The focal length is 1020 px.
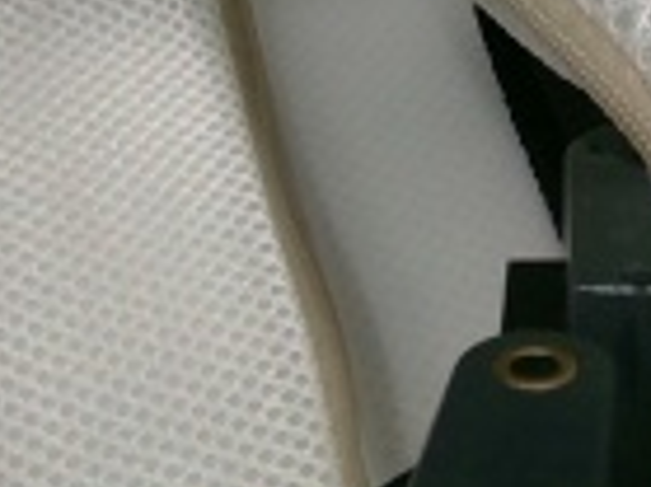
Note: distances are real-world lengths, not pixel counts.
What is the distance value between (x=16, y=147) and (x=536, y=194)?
107 mm

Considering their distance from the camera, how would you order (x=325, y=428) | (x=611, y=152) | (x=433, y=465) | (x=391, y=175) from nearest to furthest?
(x=433, y=465)
(x=611, y=152)
(x=325, y=428)
(x=391, y=175)

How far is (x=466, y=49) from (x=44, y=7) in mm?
91

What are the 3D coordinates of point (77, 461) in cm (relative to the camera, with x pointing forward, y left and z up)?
(20.3, 4.2, -3.8)

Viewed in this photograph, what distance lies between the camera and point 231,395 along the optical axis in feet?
0.676

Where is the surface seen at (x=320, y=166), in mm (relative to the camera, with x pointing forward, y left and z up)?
(226, 0, 17)

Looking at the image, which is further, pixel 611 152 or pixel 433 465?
pixel 611 152

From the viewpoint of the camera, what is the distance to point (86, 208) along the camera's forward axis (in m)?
0.223

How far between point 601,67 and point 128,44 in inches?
5.87

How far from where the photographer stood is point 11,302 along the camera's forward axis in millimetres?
216

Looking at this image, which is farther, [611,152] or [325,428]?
[325,428]

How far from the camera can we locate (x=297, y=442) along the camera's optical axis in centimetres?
20.1

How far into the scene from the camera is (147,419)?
206 millimetres

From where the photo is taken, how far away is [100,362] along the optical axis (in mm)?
210

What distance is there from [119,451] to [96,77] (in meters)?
0.079

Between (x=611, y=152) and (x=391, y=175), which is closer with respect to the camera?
(x=611, y=152)

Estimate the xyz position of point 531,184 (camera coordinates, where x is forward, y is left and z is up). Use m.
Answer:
(0.221, -0.045, 0.013)

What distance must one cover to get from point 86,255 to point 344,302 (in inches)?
2.01

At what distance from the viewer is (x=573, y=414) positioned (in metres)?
0.066

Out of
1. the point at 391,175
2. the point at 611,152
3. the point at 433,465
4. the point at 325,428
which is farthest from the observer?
the point at 391,175

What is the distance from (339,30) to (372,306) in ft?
0.219

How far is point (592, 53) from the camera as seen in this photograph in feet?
0.347

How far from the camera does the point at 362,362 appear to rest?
20.8 cm
